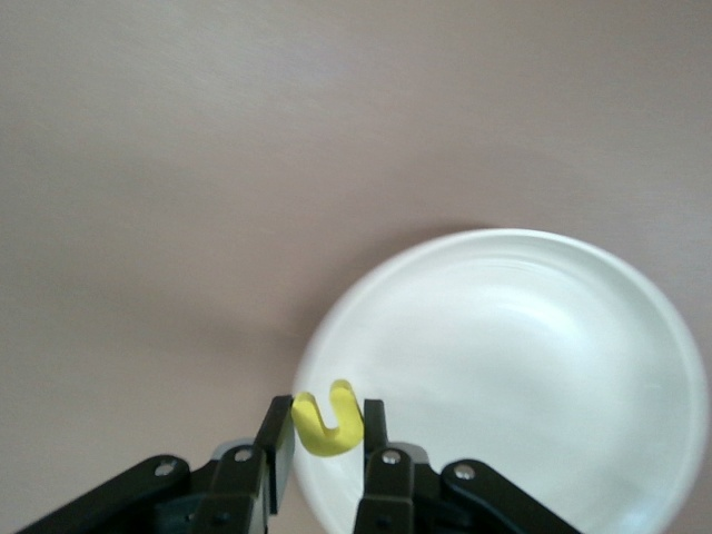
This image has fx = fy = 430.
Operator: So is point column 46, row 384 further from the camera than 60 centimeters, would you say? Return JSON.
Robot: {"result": false}
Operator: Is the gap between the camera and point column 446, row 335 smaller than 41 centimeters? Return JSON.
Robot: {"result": true}
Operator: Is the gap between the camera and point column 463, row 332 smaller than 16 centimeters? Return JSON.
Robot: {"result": false}
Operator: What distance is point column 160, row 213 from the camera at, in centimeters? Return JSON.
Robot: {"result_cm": 22.4}
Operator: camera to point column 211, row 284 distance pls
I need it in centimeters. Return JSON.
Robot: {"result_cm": 22.9}
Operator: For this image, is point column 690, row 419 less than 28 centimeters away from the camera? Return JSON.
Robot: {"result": true}
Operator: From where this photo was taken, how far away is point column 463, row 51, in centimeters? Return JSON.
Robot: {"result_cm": 21.0}
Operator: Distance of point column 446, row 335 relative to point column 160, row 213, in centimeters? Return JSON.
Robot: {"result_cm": 16.2}
